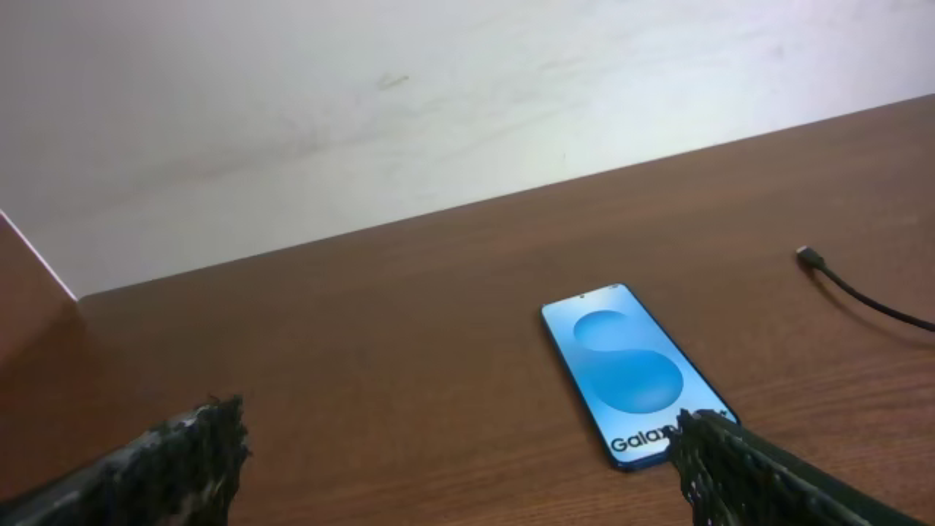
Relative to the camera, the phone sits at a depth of 310mm.
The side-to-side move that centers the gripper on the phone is 111mm to the right.
